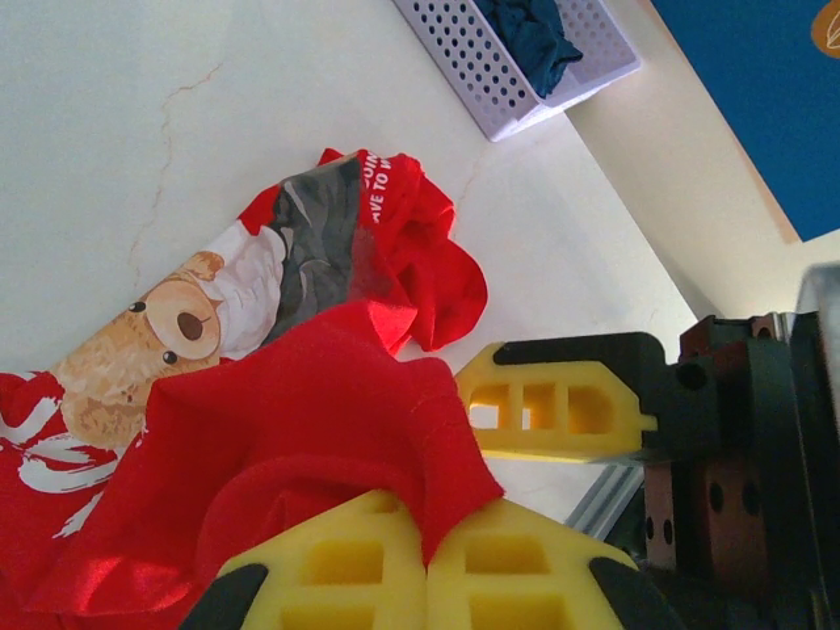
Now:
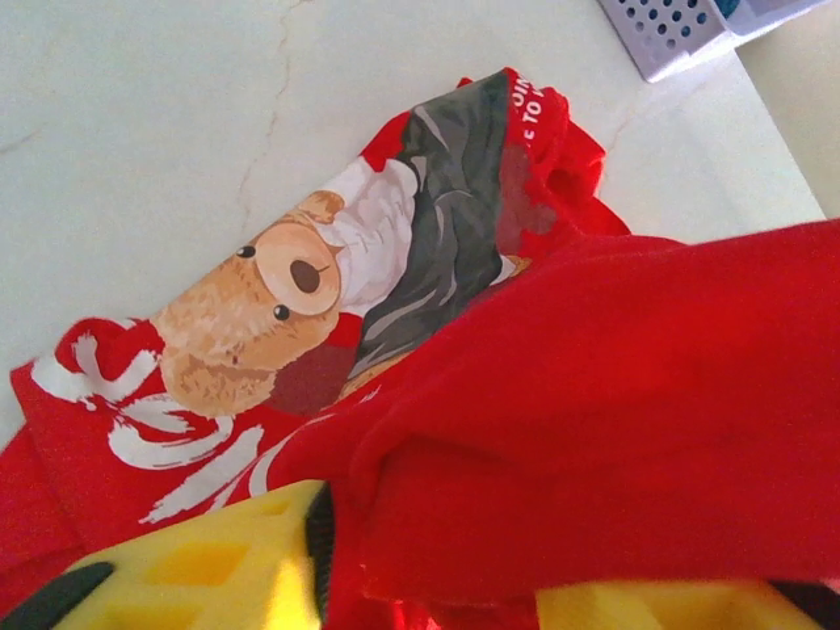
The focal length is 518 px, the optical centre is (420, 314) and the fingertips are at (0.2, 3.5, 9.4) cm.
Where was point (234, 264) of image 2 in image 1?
[126, 318]
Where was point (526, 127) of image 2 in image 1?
[377, 194]
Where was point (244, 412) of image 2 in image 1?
[138, 442]
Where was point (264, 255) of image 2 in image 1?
[153, 309]
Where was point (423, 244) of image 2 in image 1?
[289, 303]
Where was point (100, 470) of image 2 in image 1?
[11, 498]
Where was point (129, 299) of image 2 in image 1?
[30, 354]
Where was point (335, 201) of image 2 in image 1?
[216, 261]
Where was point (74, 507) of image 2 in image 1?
out of view
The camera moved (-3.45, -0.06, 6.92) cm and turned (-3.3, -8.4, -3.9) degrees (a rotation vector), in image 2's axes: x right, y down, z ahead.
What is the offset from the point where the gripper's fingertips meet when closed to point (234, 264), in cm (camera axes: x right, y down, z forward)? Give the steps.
In image 1: (126, 318)
Lens distortion: small, but the shift is too small to rely on once the turn is undone
Depth ≈ 25.8 cm
Right of the camera = (x − centre x) × depth ÷ focal length = (234 − 420) × 25.8 ÷ 518 = -9.3 cm
Down from the camera = (y − centre y) × depth ÷ focal length = (264 − 314) × 25.8 ÷ 518 = -2.5 cm
From the fingertips = (right, down, depth) − fingertips = (-9.3, -2.5, 25.8) − (0.2, 3.5, 9.4) = (-9.5, -6.0, 16.4) cm
Is that point where the fingertips would close? no
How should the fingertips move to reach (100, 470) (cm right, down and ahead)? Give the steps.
In image 1: (11, 498)
Lens distortion: small
Corrected for the turn = (11, 498) rotated by (3.3, 8.4, 3.9) degrees = (118, 427)
Parallax in y = 427 − 470 = -43 px
Pixels from centre = 427 − 314 = 113 px
Depth = (focal length × move down − pixels from centre × move ahead) ÷ parallax = (518 × (-0.06) − 113 × 6.92) ÷ (-43) = (-31.08 − 781.96) ÷ (-43) = -813.04 ÷ (-43) = 18.9 cm
Right of the camera ≈ -11.8 cm
Down from the camera ≈ 5.8 cm
From the fingertips = (right, down, depth) − fingertips = (-11.8, 5.8, 18.9) − (0.2, 3.5, 9.4) = (-12.0, 2.3, 9.5) cm
Is that point where the fingertips would close? no
